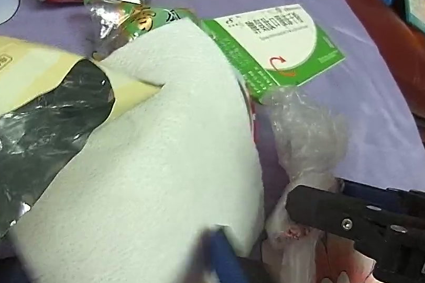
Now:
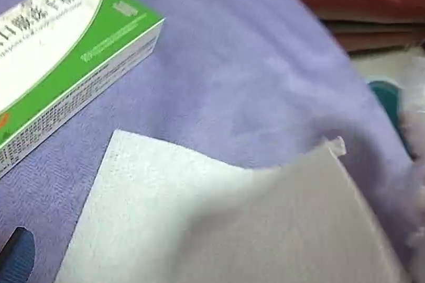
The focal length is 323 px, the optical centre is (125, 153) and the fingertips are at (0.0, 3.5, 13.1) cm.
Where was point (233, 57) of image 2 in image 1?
[367, 99]
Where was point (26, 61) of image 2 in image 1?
[292, 46]
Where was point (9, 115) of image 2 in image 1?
[295, 72]
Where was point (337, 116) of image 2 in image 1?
[410, 158]
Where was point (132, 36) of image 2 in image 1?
[334, 61]
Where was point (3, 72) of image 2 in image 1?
[282, 45]
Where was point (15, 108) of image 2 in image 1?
[297, 70]
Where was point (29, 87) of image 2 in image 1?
[299, 62]
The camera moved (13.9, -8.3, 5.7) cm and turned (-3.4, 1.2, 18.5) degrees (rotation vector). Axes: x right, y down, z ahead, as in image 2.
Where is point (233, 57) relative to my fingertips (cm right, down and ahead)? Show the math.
Same point in image 1: (367, 99)
Lens distortion: too large to triangulate
Depth ≈ 21.3 cm
Right of the camera ≈ 7.6 cm
Down from the camera ≈ -6.8 cm
From the fingertips = (right, down, depth) - fingertips = (7.6, -6.8, 21.3) - (0.0, 3.5, 13.1) = (7.6, -10.3, 8.2) cm
Between the fingers? no
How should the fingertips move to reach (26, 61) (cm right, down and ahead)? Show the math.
Same point in image 1: (292, 46)
Lens distortion: too large to triangulate
Depth ≈ 15.3 cm
Right of the camera ≈ -5.0 cm
Down from the camera ≈ -4.7 cm
From the fingertips = (right, down, depth) - fingertips = (-5.0, -4.7, 15.3) - (0.0, 3.5, 13.1) = (-5.0, -8.2, 2.2) cm
Between the fingers? no
